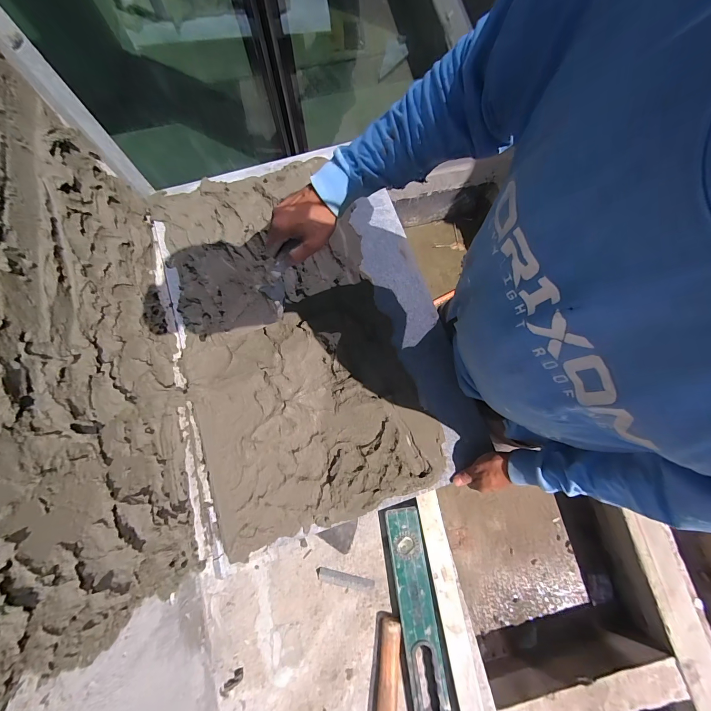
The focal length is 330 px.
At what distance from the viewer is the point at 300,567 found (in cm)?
59.6

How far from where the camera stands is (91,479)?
1.305 ft

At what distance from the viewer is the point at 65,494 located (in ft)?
1.19

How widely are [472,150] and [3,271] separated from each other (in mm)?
549

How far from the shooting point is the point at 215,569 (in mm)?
592

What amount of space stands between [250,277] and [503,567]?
1.41 metres

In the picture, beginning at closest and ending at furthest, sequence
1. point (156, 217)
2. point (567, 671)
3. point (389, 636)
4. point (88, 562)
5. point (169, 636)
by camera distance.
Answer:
point (88, 562), point (169, 636), point (389, 636), point (156, 217), point (567, 671)

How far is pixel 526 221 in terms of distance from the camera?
23.6 centimetres

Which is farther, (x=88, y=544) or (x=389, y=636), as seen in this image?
(x=389, y=636)

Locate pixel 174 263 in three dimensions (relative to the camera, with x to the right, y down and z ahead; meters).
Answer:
(-0.378, -0.192, 0.682)

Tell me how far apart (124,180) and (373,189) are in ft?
1.85

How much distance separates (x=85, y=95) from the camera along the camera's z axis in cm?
112.7

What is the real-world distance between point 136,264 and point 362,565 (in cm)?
71.1

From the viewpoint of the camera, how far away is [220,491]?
57.5cm

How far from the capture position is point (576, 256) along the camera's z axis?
20.9 centimetres

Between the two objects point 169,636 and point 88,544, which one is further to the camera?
point 169,636

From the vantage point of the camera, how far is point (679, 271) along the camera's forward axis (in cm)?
16.5

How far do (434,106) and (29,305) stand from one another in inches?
20.05

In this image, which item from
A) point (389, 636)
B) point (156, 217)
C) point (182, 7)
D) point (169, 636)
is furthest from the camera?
point (182, 7)

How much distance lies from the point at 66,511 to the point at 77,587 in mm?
77

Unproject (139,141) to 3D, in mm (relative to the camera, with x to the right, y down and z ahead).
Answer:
(-750, -745, 1134)

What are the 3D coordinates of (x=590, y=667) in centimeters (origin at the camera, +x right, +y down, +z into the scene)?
(79.2, 105.2, 110.0)

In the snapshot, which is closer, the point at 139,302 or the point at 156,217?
the point at 139,302
